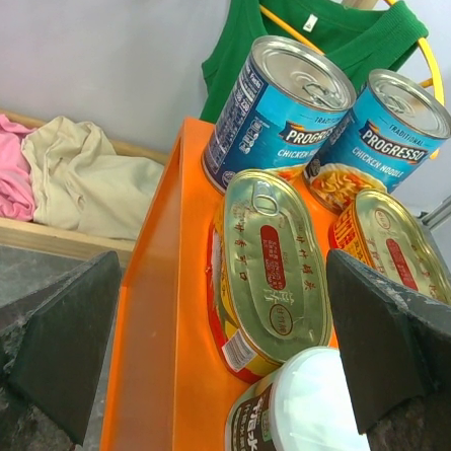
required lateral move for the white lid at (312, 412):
right
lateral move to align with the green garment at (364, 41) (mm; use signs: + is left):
-141
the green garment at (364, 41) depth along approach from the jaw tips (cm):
29.3
